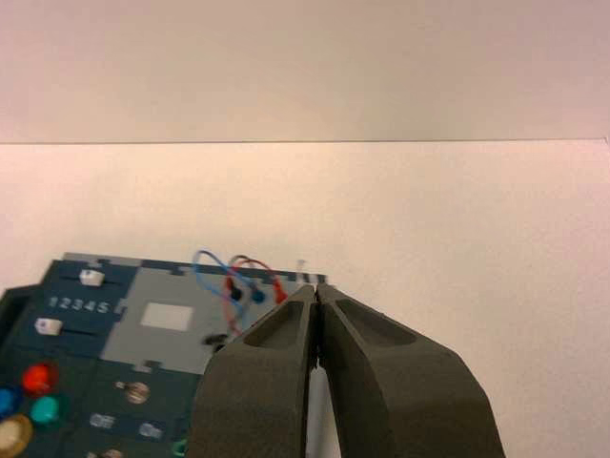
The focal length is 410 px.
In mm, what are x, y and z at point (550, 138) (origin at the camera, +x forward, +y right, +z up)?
(522, 311, 114)

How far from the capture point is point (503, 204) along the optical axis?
475 mm

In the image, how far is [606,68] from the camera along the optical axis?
44.1 cm

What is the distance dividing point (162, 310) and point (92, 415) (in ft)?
0.336

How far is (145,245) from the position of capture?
50.8 centimetres

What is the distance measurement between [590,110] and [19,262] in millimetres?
736

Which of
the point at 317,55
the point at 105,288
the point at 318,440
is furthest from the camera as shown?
the point at 317,55

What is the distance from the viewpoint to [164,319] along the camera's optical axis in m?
0.378

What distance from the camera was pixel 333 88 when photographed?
0.502 meters

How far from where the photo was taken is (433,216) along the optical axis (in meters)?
0.479

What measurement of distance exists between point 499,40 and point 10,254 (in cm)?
65.4

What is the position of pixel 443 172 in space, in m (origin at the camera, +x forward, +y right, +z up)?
(0.516, 0.174, 0.071)

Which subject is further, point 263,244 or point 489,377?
point 263,244

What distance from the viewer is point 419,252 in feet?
1.483

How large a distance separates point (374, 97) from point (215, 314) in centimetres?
32.4

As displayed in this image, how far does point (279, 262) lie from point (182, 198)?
17.9 cm

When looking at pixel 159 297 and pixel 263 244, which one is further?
pixel 263 244

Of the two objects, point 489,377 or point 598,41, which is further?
point 598,41

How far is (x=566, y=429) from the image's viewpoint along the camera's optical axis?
0.335 metres

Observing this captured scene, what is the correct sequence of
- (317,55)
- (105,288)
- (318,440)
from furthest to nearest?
1. (317,55)
2. (105,288)
3. (318,440)

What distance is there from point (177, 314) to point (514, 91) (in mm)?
447

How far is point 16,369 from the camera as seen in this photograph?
361 mm

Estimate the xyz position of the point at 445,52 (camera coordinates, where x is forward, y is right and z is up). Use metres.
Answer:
(0.448, 0.154, 0.194)
